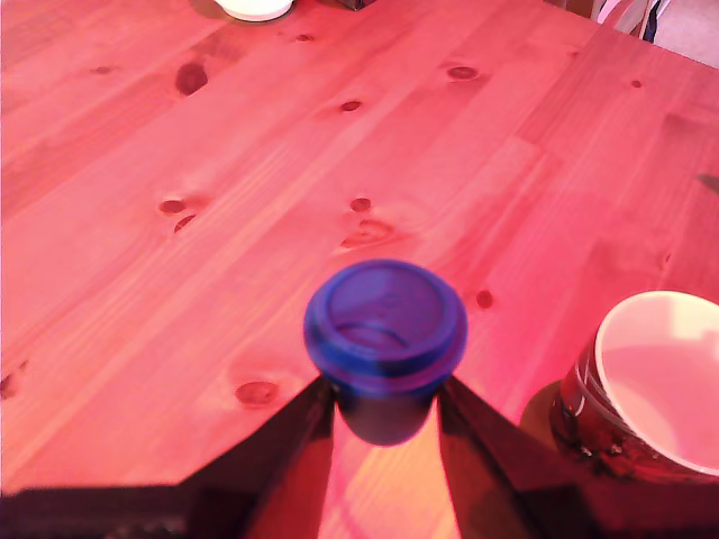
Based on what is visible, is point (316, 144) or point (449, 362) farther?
point (316, 144)

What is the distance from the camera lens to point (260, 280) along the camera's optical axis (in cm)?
31.6

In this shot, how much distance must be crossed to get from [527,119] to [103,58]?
35.5cm

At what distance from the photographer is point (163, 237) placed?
33.1 centimetres

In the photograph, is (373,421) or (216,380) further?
(216,380)

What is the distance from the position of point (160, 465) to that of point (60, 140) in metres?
0.26

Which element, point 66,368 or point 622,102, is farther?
point 622,102

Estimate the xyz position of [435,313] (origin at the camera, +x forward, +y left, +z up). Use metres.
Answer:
(0.099, -0.015, -0.009)

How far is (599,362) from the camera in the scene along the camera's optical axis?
21.2 cm

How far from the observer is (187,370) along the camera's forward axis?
282 mm

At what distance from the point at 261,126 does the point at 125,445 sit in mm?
245

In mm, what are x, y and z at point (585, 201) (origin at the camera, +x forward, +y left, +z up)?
(366, -163, 49)

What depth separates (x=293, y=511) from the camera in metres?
0.09

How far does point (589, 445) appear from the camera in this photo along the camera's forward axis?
23.1cm

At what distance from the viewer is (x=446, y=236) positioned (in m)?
0.34

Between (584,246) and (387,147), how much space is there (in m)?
0.16

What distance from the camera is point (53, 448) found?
0.26 m

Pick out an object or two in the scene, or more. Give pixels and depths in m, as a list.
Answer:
- coffee capsule (385, 336): 0.096 m
